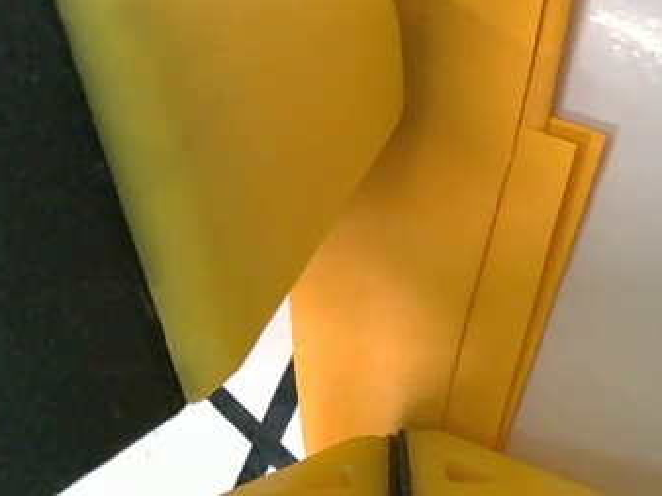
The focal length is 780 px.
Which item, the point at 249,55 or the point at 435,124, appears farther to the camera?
the point at 435,124

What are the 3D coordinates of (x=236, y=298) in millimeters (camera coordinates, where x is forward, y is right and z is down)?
(63, -7, 4)

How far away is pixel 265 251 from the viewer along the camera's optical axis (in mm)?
65

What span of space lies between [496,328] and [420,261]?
1.2 cm

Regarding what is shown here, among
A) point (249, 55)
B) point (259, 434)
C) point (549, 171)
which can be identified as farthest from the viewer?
point (259, 434)

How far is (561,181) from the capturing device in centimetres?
7.8

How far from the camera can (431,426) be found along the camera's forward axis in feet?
0.30

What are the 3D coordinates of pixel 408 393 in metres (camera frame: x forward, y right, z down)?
(0.094, 0.009, 0.017)

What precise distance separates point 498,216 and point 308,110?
27 mm

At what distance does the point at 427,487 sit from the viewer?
0.250ft

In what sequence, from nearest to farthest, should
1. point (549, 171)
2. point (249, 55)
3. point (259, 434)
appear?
point (249, 55)
point (549, 171)
point (259, 434)

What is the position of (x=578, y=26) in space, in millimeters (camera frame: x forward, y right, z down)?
(76, 25, -23)

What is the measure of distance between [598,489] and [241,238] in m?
0.05

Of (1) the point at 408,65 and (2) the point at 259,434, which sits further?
(2) the point at 259,434

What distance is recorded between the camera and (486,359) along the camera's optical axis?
8.7cm

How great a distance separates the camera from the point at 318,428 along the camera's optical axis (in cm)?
10.4

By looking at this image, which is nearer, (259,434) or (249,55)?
(249,55)

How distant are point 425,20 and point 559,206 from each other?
25 millimetres

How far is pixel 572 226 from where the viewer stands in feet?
0.26

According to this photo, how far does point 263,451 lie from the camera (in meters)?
0.11

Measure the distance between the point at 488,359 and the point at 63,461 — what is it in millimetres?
45

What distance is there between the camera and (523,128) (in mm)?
79
